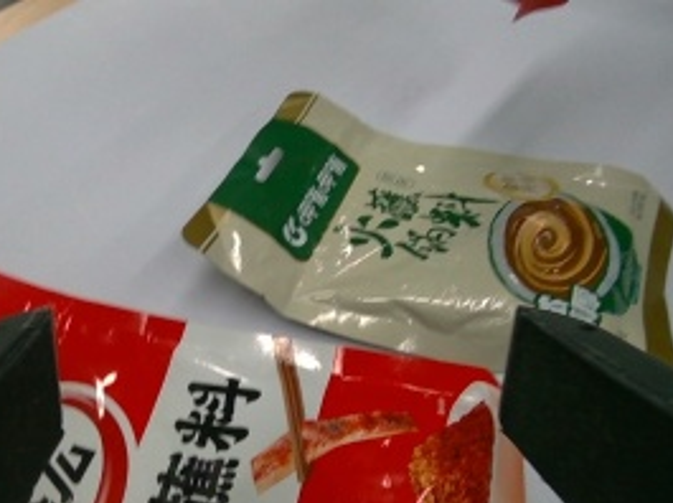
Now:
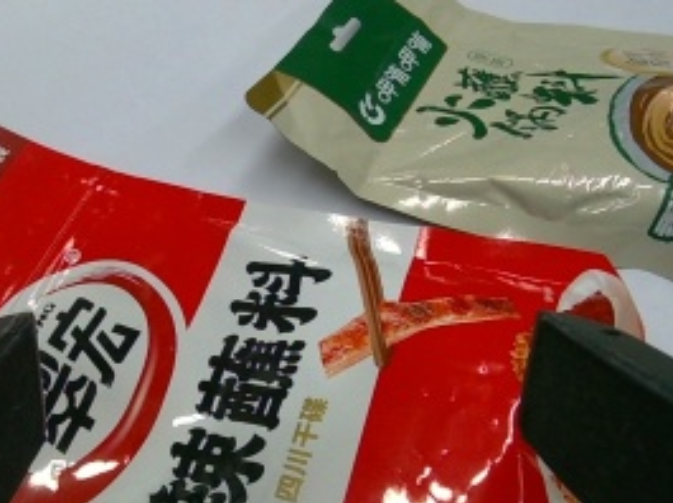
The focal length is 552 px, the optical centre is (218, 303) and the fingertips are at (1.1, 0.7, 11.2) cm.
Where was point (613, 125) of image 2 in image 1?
[491, 249]
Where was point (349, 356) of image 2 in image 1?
[276, 473]
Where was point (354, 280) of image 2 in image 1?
[280, 399]
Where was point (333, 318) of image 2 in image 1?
[262, 437]
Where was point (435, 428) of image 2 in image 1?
out of view
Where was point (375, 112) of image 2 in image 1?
[298, 234]
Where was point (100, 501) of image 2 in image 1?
out of view
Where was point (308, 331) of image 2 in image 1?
[241, 449]
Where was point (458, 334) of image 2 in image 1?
[366, 449]
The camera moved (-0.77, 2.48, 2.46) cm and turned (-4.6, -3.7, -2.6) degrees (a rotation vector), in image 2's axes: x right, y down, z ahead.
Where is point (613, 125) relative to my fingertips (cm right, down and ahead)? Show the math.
Match in image 1: (491, 249)
Lens distortion: small
Corrected for the turn = (491, 249) rotated by (4.6, 3.7, 2.6) degrees = (543, 215)
Parallax in y = 215 - 125 = 90 px
Pixels from centre = 215 - 303 = -88 px
Depth = (focal length * move down - pixels from centre * move ahead) / parallax = (552 * 2.48 - (-88) * 2.46) / 90 = (1368.96 - (-216.48)) / 90 = 1585.44 / 90 = 17.6 cm
Right of the camera ≈ 12.7 cm
Down from the camera ≈ -5.8 cm
From the fingertips = (right, down, depth) - fingertips = (12.7, -5.8, 17.6) - (1.1, 0.7, 11.2) = (11.6, -6.5, 6.4) cm
If I closed now, would that point be between the fingertips? no
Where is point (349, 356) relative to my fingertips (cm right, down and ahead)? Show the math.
Match in image 1: (276, 473)
Lens distortion: small
Corrected for the turn = (276, 473) rotated by (4.6, 3.7, 2.6) degrees = (304, 430)
Parallax in y = 430 - 356 = 74 px
Pixels from centre = 430 - 303 = 127 px
Depth = (focal length * move down - pixels from centre * move ahead) / parallax = (552 * 2.48 - 127 * 2.46) / 74 = (1368.96 - 312.42) / 74 = 1056.54 / 74 = 14.3 cm
Right of the camera = (x - centre x) * depth / focal length = (349 - 218) * 14.3 / 552 = 3.4 cm
Down from the camera = (y - centre y) * depth / focal length = (356 - 303) * 14.3 / 552 = 1.4 cm
From the fingertips = (right, down, depth) - fingertips = (3.4, 1.4, 14.3) - (1.1, 0.7, 11.2) = (2.3, 0.7, 3.1) cm
If I closed now, would that point be between the fingertips? no
